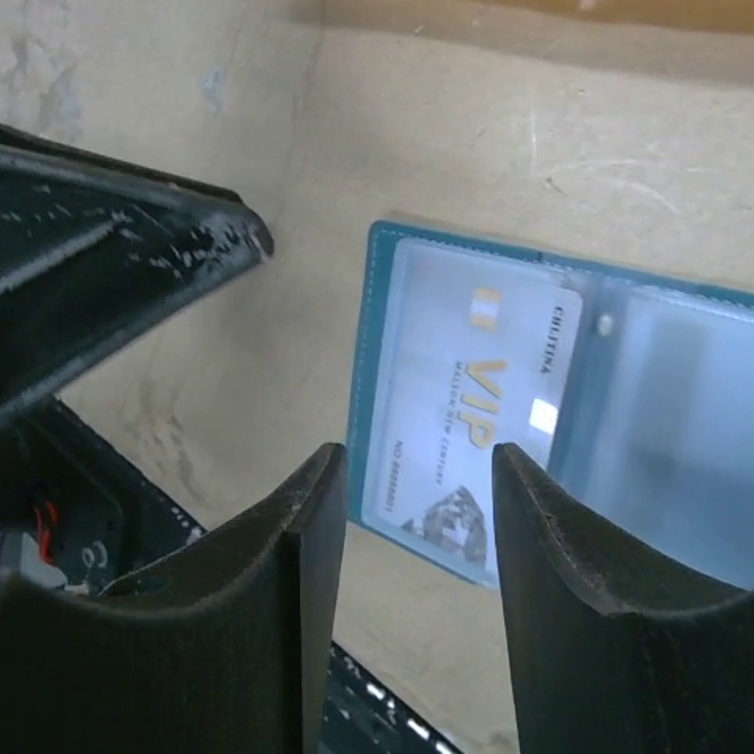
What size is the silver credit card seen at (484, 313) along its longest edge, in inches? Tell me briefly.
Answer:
At full length, the silver credit card seen at (484, 313) measures close to 3.7 inches.
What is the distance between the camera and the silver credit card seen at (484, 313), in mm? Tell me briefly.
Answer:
Looking through the camera, the silver credit card seen at (484, 313) is about 192 millimeters away.
